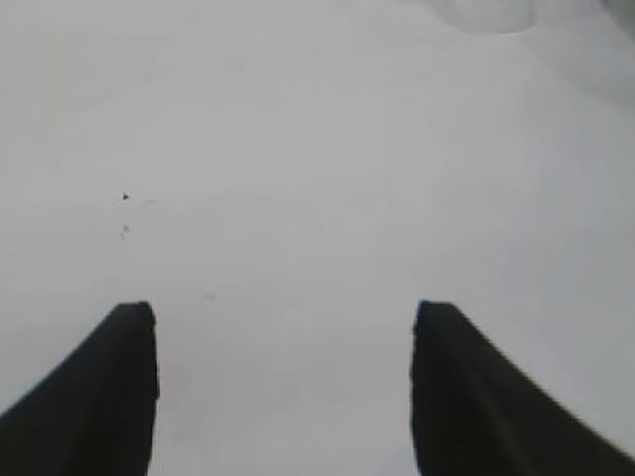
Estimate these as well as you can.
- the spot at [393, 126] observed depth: 430 millimetres
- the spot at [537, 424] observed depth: 89 millimetres
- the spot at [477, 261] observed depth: 389 millimetres
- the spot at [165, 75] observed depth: 453 millimetres
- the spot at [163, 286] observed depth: 385 millimetres
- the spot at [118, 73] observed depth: 455 millimetres
